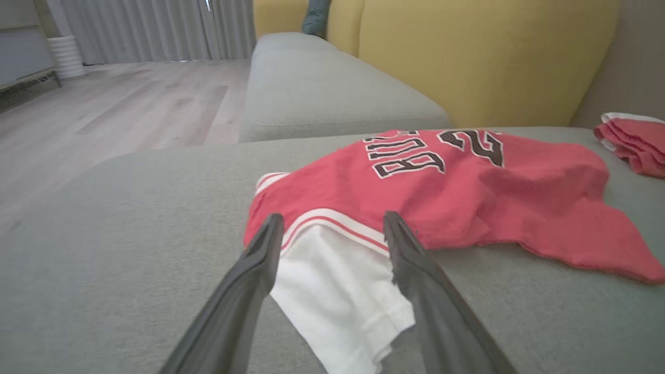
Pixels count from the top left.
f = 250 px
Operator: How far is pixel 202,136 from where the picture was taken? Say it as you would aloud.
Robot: one hundred thirty-three centimetres
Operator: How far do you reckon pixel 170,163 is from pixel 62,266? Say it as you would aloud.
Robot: eighteen centimetres
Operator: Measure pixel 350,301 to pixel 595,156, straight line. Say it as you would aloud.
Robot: thirty-six centimetres
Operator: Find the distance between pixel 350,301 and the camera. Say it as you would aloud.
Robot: seventeen centimetres
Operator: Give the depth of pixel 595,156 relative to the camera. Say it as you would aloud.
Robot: thirty centimetres
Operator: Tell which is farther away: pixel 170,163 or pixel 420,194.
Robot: pixel 170,163
